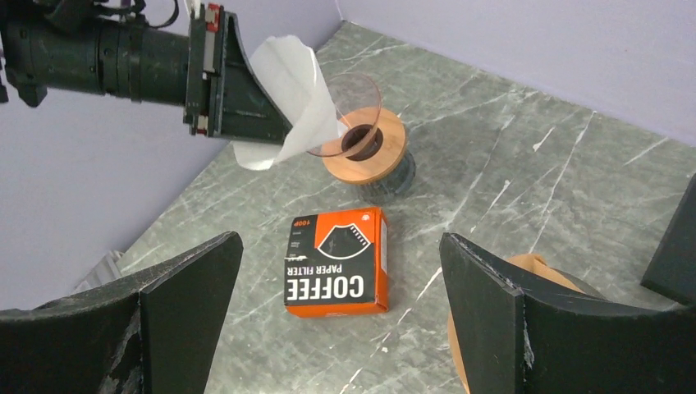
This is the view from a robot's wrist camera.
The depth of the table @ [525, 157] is 20.3 inches.
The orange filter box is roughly 5.6 inches across.
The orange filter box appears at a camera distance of 18.9 inches.
